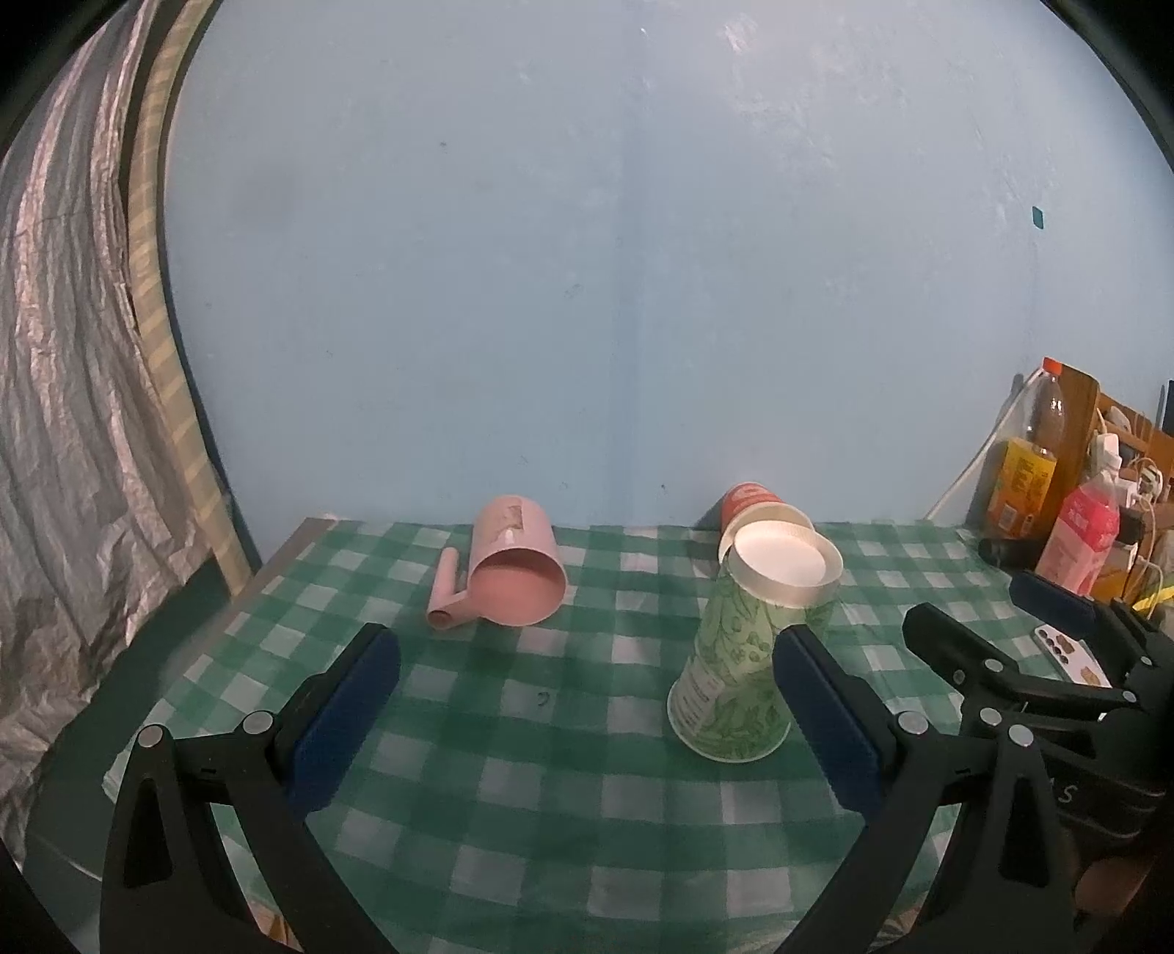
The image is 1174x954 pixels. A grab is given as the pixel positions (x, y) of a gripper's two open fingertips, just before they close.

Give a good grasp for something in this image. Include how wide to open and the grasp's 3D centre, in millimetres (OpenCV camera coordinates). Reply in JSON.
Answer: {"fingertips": [[461, 552], [565, 548]], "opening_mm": 85, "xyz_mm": [-57, 45, 360]}

